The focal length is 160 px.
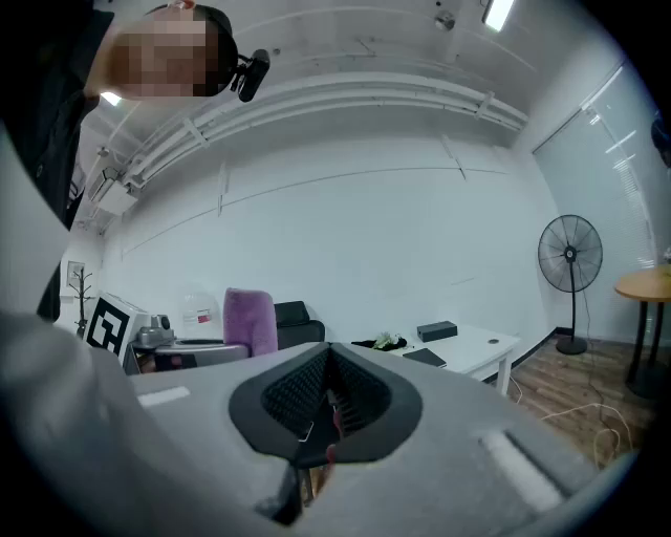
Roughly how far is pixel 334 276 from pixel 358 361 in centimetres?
109.9

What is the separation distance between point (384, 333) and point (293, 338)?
2.123ft

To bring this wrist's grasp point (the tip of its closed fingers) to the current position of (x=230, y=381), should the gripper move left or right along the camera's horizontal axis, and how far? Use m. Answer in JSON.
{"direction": "left", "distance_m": 0.038}

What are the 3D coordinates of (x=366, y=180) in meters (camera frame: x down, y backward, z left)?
(-0.727, -1.249, -0.290)

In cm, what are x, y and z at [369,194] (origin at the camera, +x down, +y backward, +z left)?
(-59.1, -123.3, -30.7)

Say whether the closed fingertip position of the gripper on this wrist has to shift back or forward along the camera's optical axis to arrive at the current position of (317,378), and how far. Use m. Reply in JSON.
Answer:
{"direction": "back", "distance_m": 0.019}

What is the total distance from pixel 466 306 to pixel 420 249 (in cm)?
63.2

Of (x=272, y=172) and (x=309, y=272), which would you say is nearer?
(x=309, y=272)

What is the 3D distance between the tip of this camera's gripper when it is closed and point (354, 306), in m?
1.078

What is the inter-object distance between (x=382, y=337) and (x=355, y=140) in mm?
1758

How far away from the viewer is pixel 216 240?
1287 mm

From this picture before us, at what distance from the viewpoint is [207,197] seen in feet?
4.440

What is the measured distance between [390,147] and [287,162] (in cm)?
100.8

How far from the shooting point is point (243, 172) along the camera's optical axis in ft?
4.440

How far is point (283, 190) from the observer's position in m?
1.291

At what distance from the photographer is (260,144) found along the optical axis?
1.391 metres

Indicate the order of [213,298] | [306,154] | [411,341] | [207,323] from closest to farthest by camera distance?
1. [411,341]
2. [207,323]
3. [213,298]
4. [306,154]

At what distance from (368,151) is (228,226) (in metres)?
1.488

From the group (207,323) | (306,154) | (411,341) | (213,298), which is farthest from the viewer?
(306,154)

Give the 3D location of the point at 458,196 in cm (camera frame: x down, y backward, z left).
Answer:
(-64.5, -118.1, -117.5)

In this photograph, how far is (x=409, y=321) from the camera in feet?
3.599

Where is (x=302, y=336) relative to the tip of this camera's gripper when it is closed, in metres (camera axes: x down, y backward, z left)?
(0.433, -0.927, 0.200)

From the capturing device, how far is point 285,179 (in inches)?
51.29

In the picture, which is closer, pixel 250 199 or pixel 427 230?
pixel 427 230

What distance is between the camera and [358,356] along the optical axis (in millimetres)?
86

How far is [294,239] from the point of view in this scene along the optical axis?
1233 millimetres
